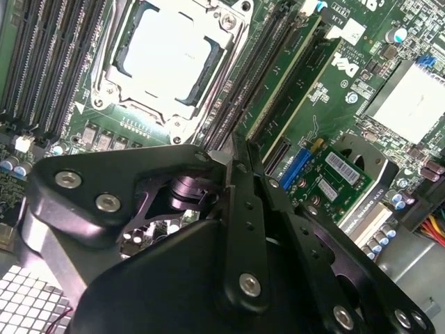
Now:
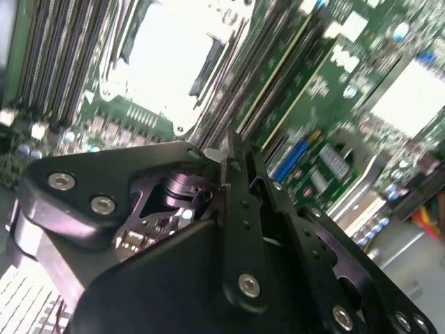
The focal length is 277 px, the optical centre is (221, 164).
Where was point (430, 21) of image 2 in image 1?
[427, 27]
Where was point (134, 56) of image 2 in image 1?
[128, 64]
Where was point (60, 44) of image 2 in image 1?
[49, 51]
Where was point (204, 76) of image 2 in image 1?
[202, 84]
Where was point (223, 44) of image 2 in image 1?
[222, 50]
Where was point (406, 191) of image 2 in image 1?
[412, 199]
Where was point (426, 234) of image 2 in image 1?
[437, 244]
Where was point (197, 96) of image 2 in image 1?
[194, 104]
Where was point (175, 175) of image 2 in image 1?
[181, 177]
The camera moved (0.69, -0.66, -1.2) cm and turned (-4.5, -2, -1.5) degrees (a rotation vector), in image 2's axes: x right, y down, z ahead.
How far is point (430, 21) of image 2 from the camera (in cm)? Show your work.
Match in image 1: (427, 27)
Lens distortion: small
With the camera's turn undone = (427, 27) rotated by (4.5, 2, 1.5) degrees = (456, 0)
Shift in x = 456 - 430 = 26 px
Pixels from centre = 456 - 221 = 235 px
Depth = (focal length * move right - pixels from centre * move ahead) / shift = (277 * 0.69 - 235 * (-1.2)) / 26 = (191.13 - (-282)) / 26 = 473.13 / 26 = 18.2 cm
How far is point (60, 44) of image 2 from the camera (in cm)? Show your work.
Match in image 1: (49, 51)
Lens distortion: small
With the camera's turn undone = (49, 51) rotated by (4.5, 2, 1.5) degrees = (60, 23)
Shift in y = 23 - 44 = -21 px
Pixels from centre = 23 - 164 = -141 px
Depth = (focal length * move down - pixels from centre * move ahead) / shift = (277 * (-0.66) - (-141) * (-1.2)) / (-21) = (-182.82 - 169.2) / (-21) = -352.02 / (-21) = 16.8 cm
